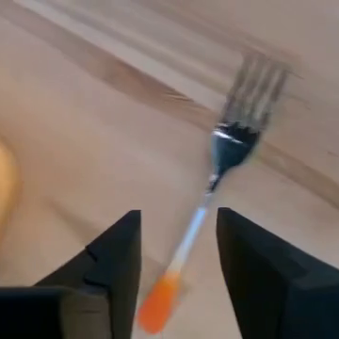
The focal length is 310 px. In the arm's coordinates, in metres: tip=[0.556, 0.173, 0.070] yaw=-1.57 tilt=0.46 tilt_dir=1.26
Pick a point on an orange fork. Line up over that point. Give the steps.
Orange fork: at (233, 145)
Spot straight below the gripper: (221, 180)
Gap right in the picture ≈ 0.006 m
Gap up in the picture ≈ 0.020 m
Picture right, in the arm's axes = (cos(yaw), sin(yaw)) = (cos(-1.57), sin(-1.57)) = (0.001, -1.000)
Picture up, in the arm's axes = (-sin(yaw), cos(yaw)) = (1.000, 0.001)
Move = gap right × picture right + gap up × picture up = 0.006 × (0.001, -1.000) + 0.020 × (1.000, 0.001) = (0.020, -0.006) m
Goal = tip + move = (0.556, 0.173) + (0.020, -0.006) = (0.576, 0.167) m
Length of the move = √(0.020² + (-0.006)²) = 0.021 m
Lined up before the move (within 0.02 m)? 0.021 ≥ 0.02, so no
